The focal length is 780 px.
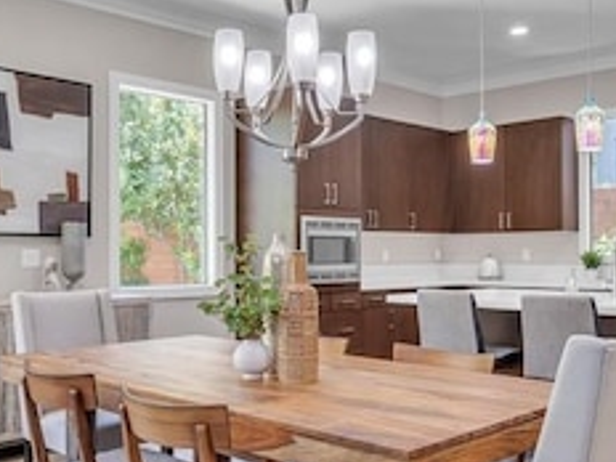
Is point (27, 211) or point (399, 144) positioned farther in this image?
point (399, 144)

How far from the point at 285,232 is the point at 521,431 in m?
3.73

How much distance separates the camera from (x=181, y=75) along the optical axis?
216 inches

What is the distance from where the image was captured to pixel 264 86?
9.58 ft

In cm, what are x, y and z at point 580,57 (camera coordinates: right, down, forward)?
(231, -147, 671)

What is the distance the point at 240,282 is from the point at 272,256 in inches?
5.2

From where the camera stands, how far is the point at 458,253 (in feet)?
25.1

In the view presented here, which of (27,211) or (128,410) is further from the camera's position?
(27,211)

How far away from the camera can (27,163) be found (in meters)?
4.62

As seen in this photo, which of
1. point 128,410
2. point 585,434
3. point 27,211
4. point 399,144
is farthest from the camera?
point 399,144

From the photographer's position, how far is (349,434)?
1.71 m

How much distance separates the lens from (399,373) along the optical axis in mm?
2543

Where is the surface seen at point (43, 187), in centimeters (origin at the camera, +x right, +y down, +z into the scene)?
(-159, -26, 469)

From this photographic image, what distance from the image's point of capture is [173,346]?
3167 mm

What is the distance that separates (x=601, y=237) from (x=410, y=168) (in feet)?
5.67

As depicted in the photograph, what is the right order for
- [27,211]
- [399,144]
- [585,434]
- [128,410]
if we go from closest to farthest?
[585,434] → [128,410] → [27,211] → [399,144]

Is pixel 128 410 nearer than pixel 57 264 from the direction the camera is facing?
Yes

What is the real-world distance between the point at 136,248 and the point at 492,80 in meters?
3.86

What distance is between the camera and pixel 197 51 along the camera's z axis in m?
5.59

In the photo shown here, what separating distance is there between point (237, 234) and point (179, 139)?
0.80m

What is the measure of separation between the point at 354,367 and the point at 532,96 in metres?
5.13

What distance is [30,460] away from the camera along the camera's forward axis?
10.7 ft

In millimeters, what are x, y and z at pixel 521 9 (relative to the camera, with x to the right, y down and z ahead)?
(1489, -1537, 5508)
